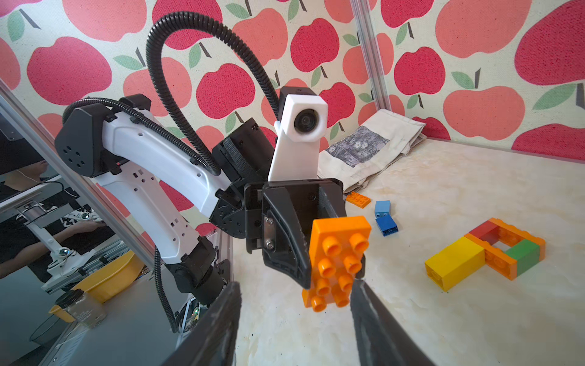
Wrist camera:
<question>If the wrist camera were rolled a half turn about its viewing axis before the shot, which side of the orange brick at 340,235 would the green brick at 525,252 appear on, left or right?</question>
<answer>left</answer>
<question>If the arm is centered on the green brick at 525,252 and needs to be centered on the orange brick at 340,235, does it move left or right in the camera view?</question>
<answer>left</answer>
